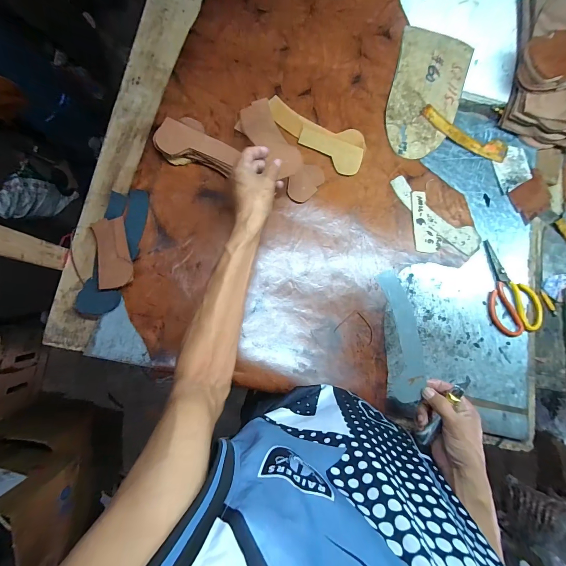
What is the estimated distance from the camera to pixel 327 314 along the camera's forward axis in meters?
0.52

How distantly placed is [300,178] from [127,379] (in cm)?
124.2

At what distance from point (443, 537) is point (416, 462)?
4.03 inches

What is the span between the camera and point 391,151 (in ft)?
1.93

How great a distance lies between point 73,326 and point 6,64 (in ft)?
3.81

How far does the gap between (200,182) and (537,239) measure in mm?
692

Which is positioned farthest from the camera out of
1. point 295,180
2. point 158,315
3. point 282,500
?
point 295,180

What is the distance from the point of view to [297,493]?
23.1 cm

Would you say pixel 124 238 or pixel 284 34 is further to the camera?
pixel 284 34

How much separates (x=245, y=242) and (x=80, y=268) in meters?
0.31

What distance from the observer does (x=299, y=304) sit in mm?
520

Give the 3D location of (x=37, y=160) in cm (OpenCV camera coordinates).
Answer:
(-96.8, -48.2, 114.9)

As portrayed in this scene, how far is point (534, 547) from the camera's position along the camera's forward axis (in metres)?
1.21

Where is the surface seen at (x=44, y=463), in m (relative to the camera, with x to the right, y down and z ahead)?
(-0.831, 0.627, 1.016)

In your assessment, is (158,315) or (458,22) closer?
(158,315)

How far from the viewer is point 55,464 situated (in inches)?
40.98

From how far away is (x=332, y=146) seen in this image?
22.08 inches

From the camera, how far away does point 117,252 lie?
47.8cm

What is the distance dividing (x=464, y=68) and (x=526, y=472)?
69.56 inches

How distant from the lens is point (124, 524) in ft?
0.58

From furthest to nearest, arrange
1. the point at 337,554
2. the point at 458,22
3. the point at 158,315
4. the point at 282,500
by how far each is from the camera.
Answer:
the point at 458,22
the point at 158,315
the point at 282,500
the point at 337,554

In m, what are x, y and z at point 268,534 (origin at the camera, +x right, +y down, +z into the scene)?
(-0.009, 0.161, 0.187)

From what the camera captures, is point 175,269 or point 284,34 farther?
point 284,34
